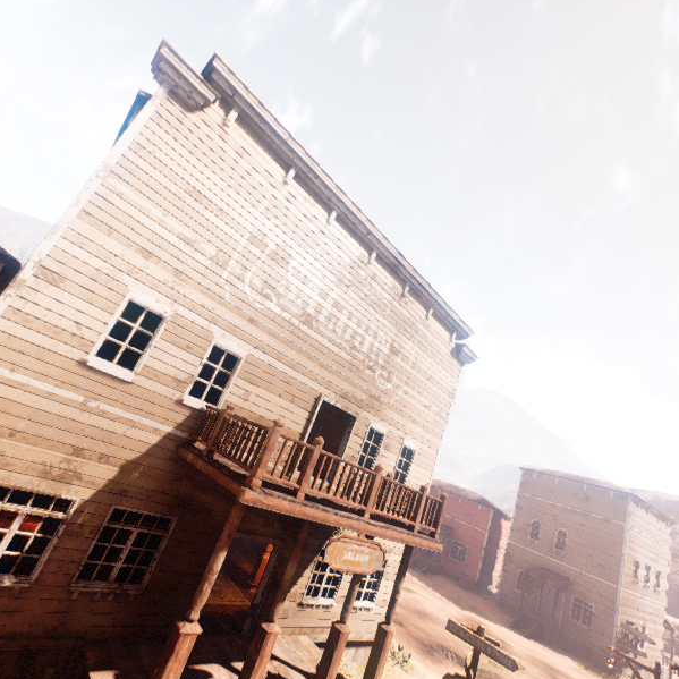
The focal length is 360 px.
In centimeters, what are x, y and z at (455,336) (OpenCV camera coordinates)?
(491, -15, 1537)

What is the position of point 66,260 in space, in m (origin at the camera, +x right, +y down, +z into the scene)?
(-5.07, -1.48, 6.76)

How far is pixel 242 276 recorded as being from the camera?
9.06 metres

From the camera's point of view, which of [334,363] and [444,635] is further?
[444,635]

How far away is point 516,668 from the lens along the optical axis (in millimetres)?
8502

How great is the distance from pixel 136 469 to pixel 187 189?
6166 mm

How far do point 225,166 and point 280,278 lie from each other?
298 cm

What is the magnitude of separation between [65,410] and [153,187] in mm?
4795

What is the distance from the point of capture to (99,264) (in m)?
7.10

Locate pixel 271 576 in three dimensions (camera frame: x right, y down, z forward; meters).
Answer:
(-1.79, 6.23, 9.56)

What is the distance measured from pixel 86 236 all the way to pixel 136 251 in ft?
2.84

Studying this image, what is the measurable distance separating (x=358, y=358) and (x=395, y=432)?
128 inches

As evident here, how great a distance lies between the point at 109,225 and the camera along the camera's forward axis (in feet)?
23.6

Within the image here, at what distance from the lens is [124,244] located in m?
7.38

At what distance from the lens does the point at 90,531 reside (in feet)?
23.1

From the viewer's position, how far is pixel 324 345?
35.5ft

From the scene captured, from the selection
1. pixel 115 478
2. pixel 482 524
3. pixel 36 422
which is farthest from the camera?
pixel 482 524

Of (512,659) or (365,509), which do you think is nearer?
(365,509)

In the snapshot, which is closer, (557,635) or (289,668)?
(289,668)

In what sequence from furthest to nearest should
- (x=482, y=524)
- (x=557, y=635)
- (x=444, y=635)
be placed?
(x=482, y=524) → (x=557, y=635) → (x=444, y=635)

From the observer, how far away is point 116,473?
288 inches

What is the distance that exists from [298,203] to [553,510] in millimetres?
31612

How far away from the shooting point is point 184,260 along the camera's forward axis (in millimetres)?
8139
